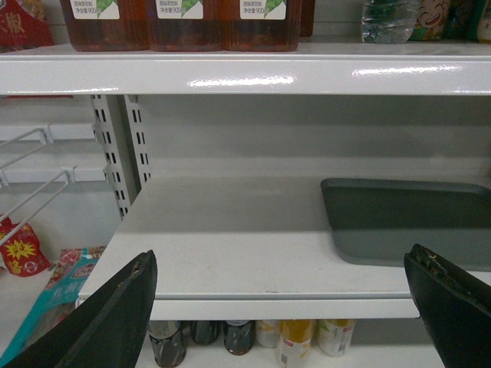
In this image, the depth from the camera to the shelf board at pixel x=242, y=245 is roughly nineteen inches.
